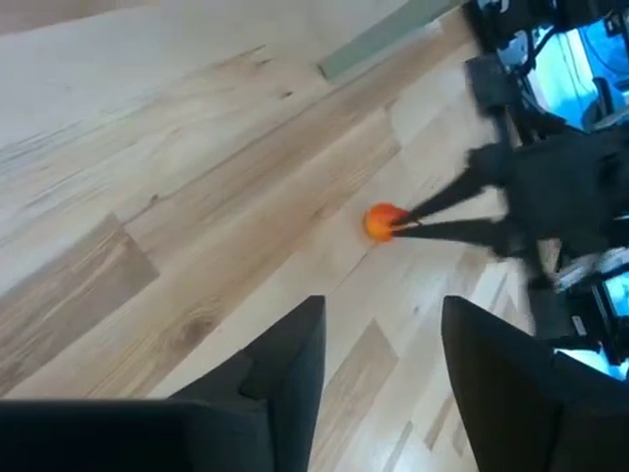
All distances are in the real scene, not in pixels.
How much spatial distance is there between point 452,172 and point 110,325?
373 millimetres

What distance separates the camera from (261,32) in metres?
0.312

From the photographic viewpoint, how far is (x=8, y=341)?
19.0cm

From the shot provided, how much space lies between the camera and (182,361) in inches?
9.30

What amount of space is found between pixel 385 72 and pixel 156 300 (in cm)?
30.3

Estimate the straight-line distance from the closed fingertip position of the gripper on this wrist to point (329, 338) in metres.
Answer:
0.205

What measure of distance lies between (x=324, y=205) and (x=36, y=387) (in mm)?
205

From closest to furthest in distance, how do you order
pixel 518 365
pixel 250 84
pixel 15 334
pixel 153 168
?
1. pixel 518 365
2. pixel 15 334
3. pixel 153 168
4. pixel 250 84

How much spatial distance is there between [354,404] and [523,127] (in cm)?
50.3

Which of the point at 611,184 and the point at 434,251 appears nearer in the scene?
the point at 611,184

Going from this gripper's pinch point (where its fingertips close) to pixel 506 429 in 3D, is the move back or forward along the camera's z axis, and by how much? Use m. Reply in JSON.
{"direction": "back", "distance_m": 0.038}

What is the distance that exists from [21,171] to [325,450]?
0.240 metres

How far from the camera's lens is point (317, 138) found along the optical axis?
0.333 metres

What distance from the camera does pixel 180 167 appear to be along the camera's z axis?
0.835 ft

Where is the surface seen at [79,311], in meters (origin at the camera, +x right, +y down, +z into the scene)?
(-0.110, 0.036, 0.209)

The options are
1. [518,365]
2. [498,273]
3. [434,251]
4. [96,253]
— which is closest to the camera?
[518,365]

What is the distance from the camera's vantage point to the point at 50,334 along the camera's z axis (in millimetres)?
200

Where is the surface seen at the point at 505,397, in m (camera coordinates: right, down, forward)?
(0.033, 0.028, 0.070)

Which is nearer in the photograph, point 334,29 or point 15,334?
point 15,334

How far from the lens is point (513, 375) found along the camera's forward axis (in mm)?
67

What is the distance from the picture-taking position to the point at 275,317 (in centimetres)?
28.0

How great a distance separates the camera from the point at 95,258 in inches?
8.54

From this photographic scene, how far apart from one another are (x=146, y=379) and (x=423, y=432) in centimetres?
24.5

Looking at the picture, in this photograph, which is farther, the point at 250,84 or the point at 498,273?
the point at 498,273

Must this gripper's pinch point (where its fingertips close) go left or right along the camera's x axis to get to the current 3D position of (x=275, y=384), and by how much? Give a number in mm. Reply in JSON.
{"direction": "left", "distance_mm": 26}

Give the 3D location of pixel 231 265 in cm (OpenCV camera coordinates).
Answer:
(-5.0, 1.8, 26.5)

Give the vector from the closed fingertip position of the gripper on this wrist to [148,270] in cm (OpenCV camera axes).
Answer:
(-10.7, -0.2, 12.5)
